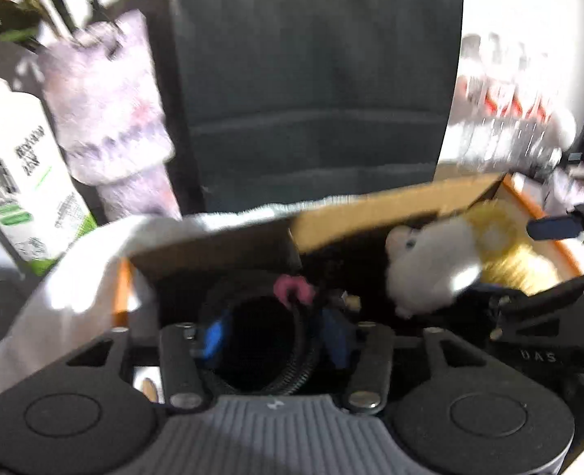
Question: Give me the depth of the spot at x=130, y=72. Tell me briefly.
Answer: The depth of the spot at x=130, y=72 is 19.8 cm.

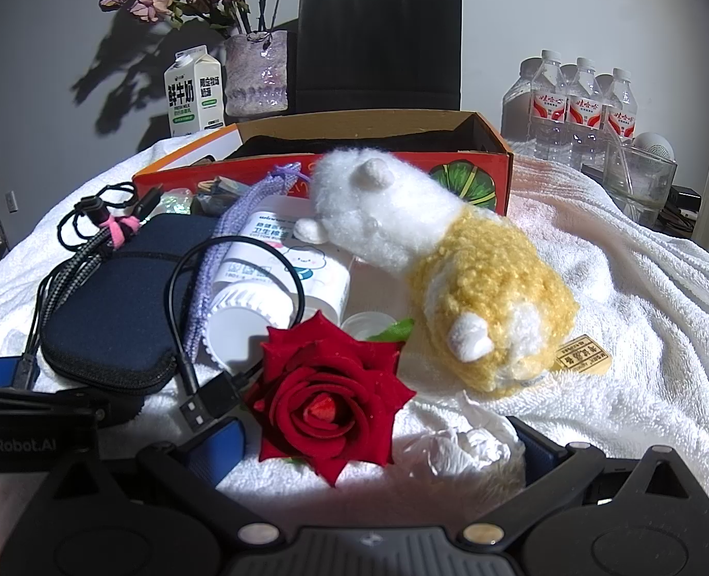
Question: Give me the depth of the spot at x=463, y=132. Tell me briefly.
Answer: The depth of the spot at x=463, y=132 is 43.1 cm.

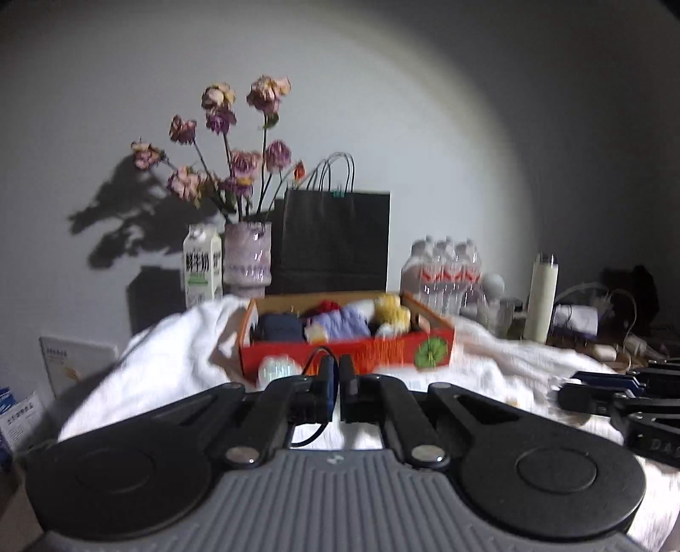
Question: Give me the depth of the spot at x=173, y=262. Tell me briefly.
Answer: The depth of the spot at x=173, y=262 is 81.5 cm.

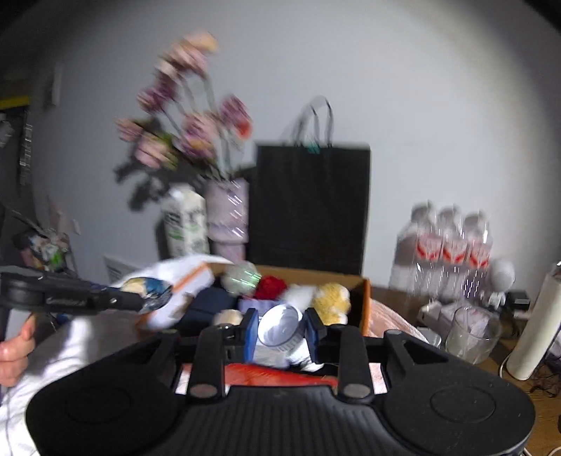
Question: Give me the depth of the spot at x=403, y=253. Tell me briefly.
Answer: The depth of the spot at x=403, y=253 is 57.0 cm.

